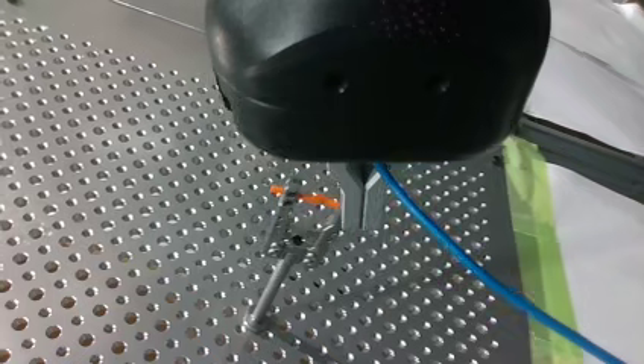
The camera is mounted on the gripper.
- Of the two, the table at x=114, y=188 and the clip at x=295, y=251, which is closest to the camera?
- The clip
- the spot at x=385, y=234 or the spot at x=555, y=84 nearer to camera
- The spot at x=385, y=234
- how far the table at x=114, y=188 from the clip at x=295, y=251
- 7.5 inches
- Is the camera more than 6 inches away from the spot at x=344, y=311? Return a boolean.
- True
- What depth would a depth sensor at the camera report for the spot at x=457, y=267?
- 16.0 inches
